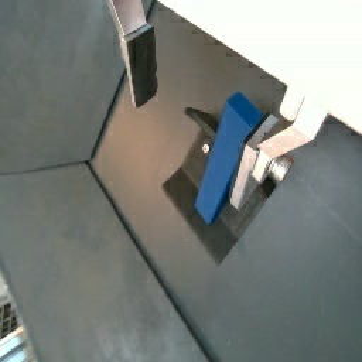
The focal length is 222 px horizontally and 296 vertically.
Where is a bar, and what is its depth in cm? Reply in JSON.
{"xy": [226, 157], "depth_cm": 23.0}
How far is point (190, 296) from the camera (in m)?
0.371
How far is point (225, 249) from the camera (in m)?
0.307
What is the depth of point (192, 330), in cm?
37.4
